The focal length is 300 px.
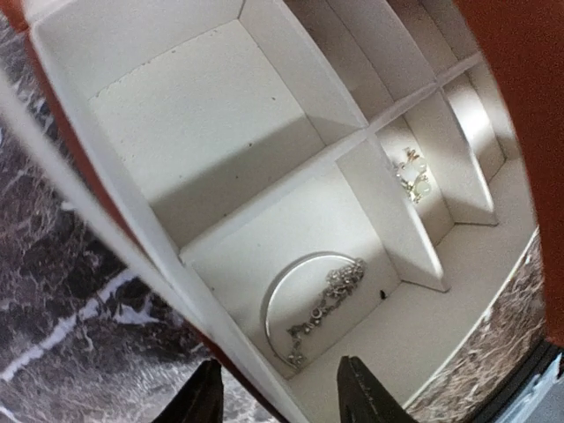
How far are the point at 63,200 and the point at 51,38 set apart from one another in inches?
2.81

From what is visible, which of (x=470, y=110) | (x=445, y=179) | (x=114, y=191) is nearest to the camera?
(x=114, y=191)

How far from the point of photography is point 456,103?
0.566 feet

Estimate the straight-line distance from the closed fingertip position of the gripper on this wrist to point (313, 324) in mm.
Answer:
50

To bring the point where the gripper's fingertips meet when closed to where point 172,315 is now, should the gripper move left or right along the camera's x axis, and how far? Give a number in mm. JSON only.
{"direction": "left", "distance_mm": 48}

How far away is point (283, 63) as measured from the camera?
0.13 m

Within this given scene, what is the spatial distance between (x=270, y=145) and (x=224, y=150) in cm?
2.1

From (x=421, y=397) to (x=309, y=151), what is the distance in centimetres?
17.8

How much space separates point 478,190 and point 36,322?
0.769 feet

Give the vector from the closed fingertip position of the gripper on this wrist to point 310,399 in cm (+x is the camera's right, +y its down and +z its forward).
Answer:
(1.4, 2.9, 2.4)

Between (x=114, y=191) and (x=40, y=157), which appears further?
(x=40, y=157)

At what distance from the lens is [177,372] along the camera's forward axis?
0.402ft

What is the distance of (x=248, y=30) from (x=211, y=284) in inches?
4.78

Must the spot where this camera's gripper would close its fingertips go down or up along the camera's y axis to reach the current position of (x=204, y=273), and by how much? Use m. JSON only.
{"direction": "up", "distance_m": 0.028}

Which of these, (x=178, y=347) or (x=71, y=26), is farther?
(x=178, y=347)

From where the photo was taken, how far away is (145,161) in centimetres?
12.1

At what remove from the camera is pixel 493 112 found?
0.18 m

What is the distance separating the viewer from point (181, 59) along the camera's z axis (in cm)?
12.3

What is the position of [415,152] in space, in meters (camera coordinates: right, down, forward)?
(0.080, -0.034, 0.156)

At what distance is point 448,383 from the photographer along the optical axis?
6.75 inches

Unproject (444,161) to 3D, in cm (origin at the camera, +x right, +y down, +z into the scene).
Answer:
(9.5, -2.8, 14.9)

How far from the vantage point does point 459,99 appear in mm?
174

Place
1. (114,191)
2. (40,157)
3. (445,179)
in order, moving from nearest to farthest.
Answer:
1. (114,191)
2. (40,157)
3. (445,179)

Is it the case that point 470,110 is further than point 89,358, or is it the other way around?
point 470,110

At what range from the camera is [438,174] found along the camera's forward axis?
0.516 feet

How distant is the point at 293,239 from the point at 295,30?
0.09 meters

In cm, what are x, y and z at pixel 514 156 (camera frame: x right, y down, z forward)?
(18.8, -4.4, 18.3)
